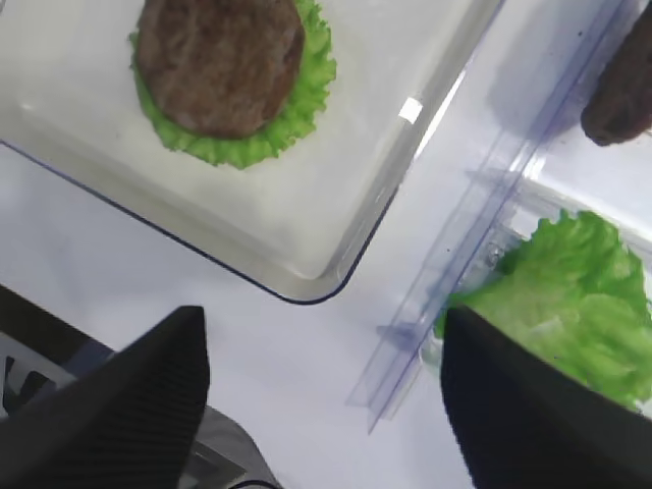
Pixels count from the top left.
the spot at (187, 284) camera depth	31.7 cm
the spot at (29, 106) z distance from camera	32.0 cm
the spot at (111, 37) distance to camera	30.6 cm
the spot at (397, 85) range from camera	28.6 cm
the spot at (284, 38) observed depth	25.1 cm
distance from camera to the spot at (436, 300)	29.6 cm
